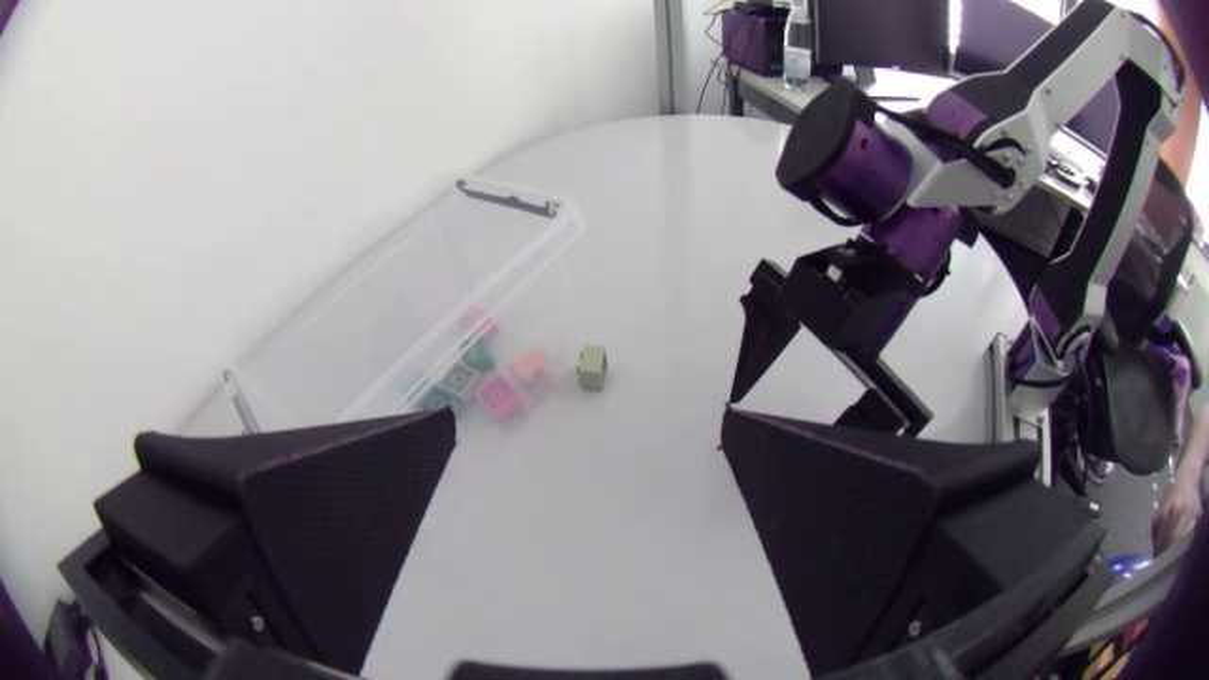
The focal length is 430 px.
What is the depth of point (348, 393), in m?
0.375
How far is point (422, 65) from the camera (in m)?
0.602
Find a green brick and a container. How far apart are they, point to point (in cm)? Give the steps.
Green brick: pixel (590, 365), depth ≈ 39.0 cm
Container: pixel (378, 301), depth ≈ 37.7 cm
Gap across the image ≈ 21.1 cm
Depth gap = 39.0 - 37.7 = 1.3 cm
Straight-line distance = √(gap across the image² + depth gap²) = √(21.1² + 1.3²) = 21.1 cm
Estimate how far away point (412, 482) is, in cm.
8.1
